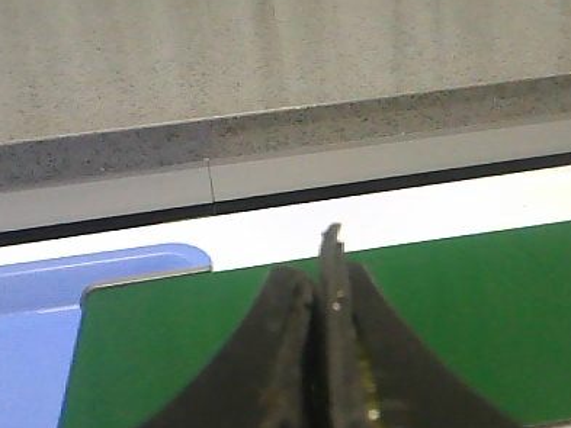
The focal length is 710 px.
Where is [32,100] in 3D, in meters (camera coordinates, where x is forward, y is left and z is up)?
(0.645, 0.226, 0.102)

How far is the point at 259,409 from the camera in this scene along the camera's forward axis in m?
0.08

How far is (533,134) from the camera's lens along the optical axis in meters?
0.63

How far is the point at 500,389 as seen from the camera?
353 mm

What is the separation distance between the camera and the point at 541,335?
38.0 cm

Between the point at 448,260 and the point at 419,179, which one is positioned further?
the point at 419,179

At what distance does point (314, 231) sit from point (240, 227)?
6.5 centimetres

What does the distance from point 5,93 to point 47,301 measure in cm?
23.0

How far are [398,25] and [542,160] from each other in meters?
0.22

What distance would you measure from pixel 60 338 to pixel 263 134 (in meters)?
0.22

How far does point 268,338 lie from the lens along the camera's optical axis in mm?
94

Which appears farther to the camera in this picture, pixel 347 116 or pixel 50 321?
pixel 347 116

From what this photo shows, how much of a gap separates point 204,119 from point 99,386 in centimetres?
26.2

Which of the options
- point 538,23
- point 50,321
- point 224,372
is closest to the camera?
point 224,372

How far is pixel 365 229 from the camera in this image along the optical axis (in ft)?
1.96

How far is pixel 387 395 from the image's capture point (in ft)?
0.26

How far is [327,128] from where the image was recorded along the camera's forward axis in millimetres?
603

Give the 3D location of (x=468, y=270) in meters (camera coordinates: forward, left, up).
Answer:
(0.431, -0.110, -0.034)

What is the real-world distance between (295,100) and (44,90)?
0.24m

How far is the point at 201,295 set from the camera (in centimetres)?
43.6

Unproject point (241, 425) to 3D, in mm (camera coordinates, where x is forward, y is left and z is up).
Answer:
(74, 4, -21)

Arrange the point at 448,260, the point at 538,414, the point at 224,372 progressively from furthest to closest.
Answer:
1. the point at 448,260
2. the point at 538,414
3. the point at 224,372

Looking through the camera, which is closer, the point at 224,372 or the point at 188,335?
the point at 224,372
